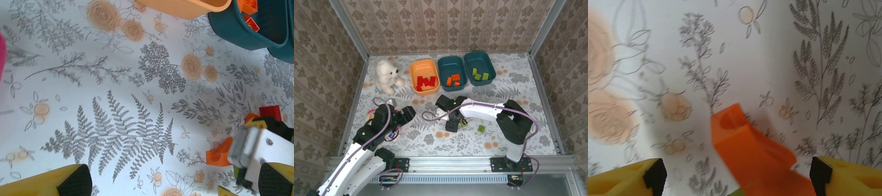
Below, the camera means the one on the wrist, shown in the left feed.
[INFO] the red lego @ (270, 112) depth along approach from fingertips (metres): 0.297
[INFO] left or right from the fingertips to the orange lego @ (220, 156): right
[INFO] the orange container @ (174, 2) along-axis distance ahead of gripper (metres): 0.233
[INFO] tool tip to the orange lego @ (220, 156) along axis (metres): 0.175
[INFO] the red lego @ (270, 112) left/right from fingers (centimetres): right by 18.8
